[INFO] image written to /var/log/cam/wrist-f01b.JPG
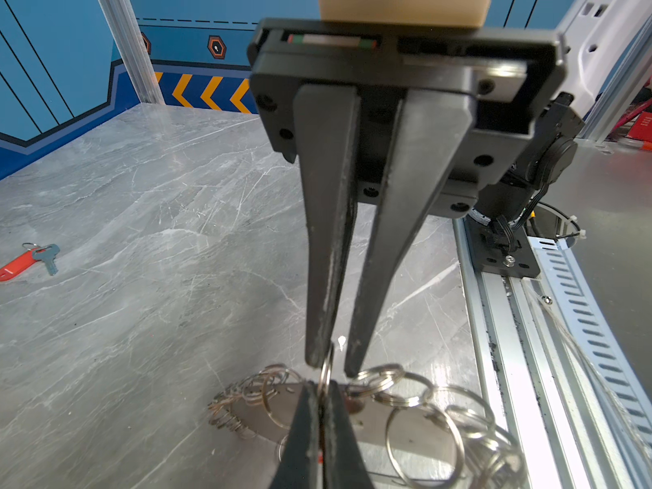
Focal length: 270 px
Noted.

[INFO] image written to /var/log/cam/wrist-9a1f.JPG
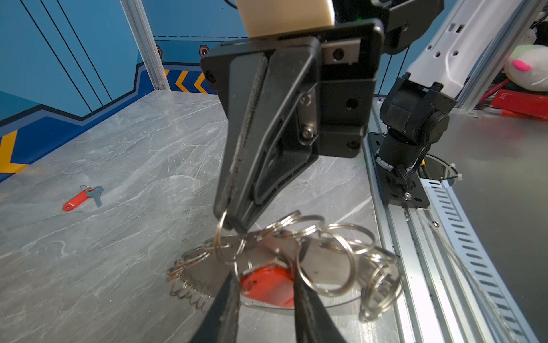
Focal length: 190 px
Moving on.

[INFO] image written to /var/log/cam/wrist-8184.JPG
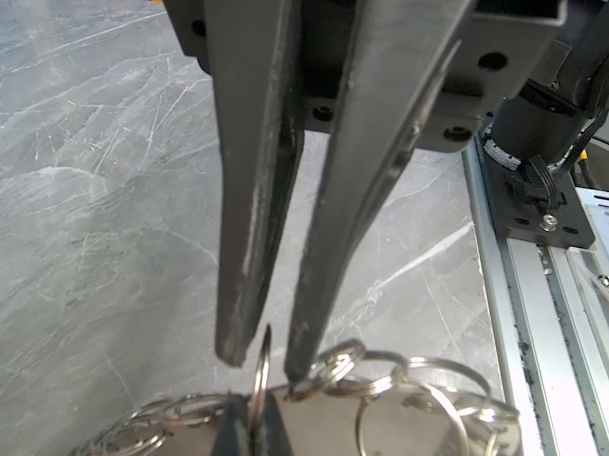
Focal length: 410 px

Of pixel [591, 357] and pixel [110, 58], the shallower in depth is pixel [591, 357].
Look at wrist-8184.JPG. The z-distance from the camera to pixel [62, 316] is 26 centimeters.
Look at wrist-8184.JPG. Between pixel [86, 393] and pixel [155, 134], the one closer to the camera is pixel [86, 393].
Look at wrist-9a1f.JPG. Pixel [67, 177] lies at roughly 39 centimeters from the camera.
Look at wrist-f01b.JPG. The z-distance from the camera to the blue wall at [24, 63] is 47 centimeters.
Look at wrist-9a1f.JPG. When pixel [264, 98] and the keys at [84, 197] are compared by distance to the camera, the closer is pixel [264, 98].
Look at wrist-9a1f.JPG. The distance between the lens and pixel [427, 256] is 26 centimeters.
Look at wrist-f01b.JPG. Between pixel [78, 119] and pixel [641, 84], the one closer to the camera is pixel [641, 84].
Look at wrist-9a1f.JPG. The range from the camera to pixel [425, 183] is 35 centimeters.
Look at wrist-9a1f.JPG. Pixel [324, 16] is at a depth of 10 centimeters.
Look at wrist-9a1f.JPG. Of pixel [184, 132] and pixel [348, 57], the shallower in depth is pixel [348, 57].
